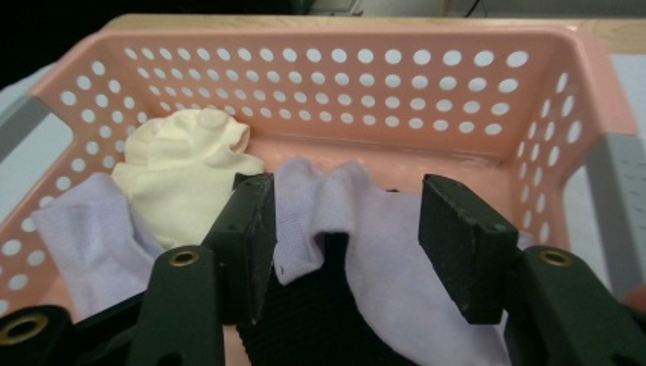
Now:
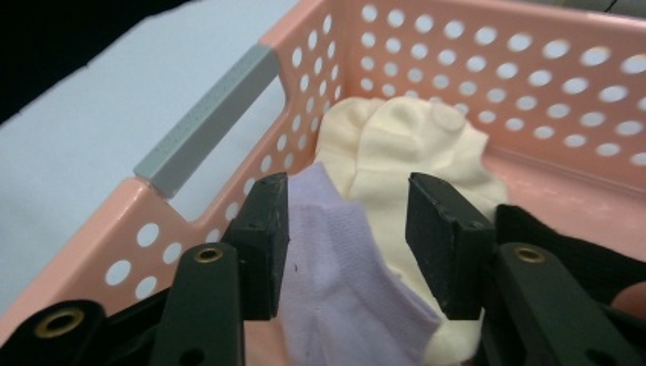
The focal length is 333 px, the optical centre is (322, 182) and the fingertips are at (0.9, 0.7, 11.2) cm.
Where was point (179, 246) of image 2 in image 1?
out of view
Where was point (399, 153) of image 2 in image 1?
[176, 153]
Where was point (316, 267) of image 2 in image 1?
[88, 248]
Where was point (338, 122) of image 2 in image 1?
[140, 140]
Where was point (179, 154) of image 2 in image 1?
out of view
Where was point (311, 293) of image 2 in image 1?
[82, 268]
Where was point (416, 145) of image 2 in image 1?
[189, 144]
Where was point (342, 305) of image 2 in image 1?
[107, 272]
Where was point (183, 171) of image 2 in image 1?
out of view
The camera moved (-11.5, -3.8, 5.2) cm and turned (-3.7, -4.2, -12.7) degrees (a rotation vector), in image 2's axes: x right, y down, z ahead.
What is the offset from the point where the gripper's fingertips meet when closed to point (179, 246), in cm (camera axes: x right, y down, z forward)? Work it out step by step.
In image 1: out of view, so can't triangulate
Depth ≈ 13.2 cm
Right of the camera = (x − centre x) × depth / focal length = (179 − 322) × 13.2 / 333 = -5.7 cm
Down from the camera = (y − centre y) × depth / focal length = (246 − 182) × 13.2 / 333 = 2.5 cm
Offset = (right, down, depth) − fingertips = (-5.7, 2.5, 13.2) − (0.9, 0.7, 11.2) = (-6.6, 1.8, 2.0) cm
Would closing now pinch that exact spot? no
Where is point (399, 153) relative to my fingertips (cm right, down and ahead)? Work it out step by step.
In image 1: (176, 153)
Lens distortion: small
Corrected for the turn = (176, 153) rotated by (3.7, 4.2, 12.7) degrees = (215, 104)
Disparity in x = 215 − 399 = -184 px
Pixels from centre = 215 − 322 = -107 px
Depth = (focal length × move right − pixels from centre × move ahead) / disparity = (333 × (-11.5) − (-107) × 5.2) / (-184) = (-3829.5 − (-556.4)) / (-184) = -3273.1 / (-184) = 17.8 cm
Right of the camera = (x − centre x) × depth / focal length = (399 − 322) × 17.8 / 333 = 4.1 cm
Down from the camera = (y − centre y) × depth / focal length = (153 − 182) × 17.8 / 333 = -1.6 cm
Offset = (right, down, depth) − fingertips = (4.1, -1.6, 17.8) − (0.9, 0.7, 11.2) = (3.2, -2.3, 6.6) cm
Would closing now pinch that exact spot? no
